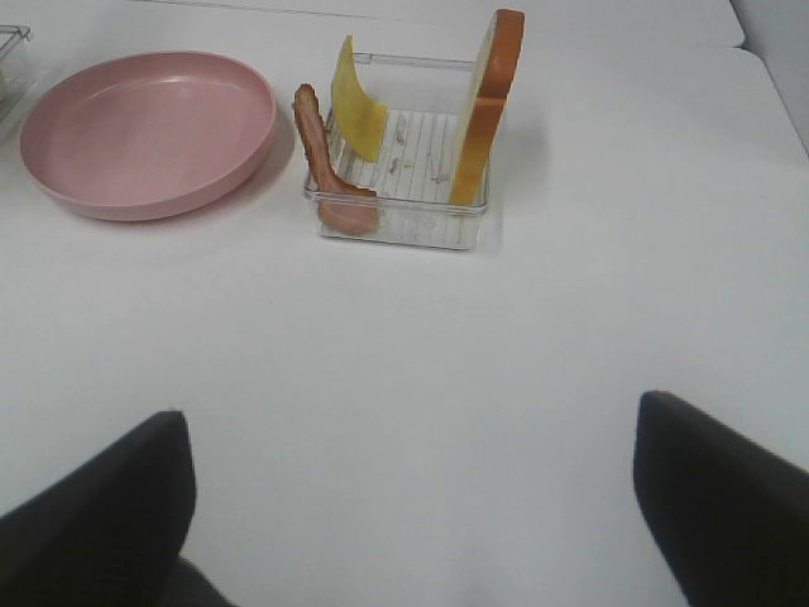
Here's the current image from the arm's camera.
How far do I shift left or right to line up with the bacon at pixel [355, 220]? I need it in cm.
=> Best guess: 3 centimeters left.
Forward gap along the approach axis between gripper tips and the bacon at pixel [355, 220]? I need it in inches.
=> The bacon at pixel [355, 220] is 14 inches ahead.
